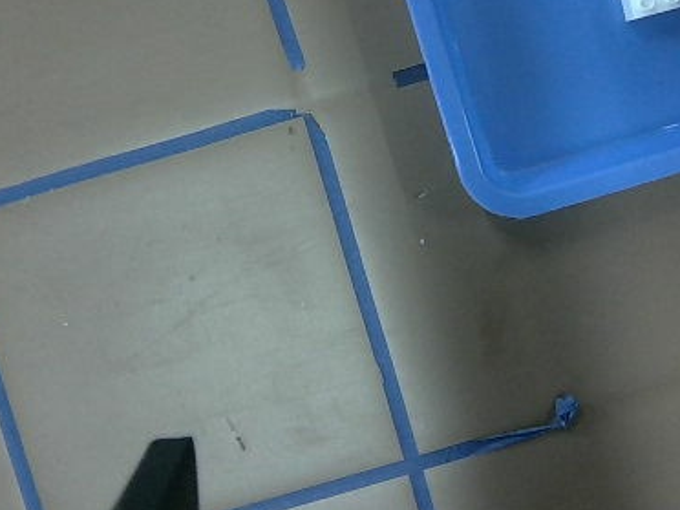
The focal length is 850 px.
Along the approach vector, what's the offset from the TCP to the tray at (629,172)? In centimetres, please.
34.8
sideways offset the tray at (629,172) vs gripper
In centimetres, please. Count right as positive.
+12.8
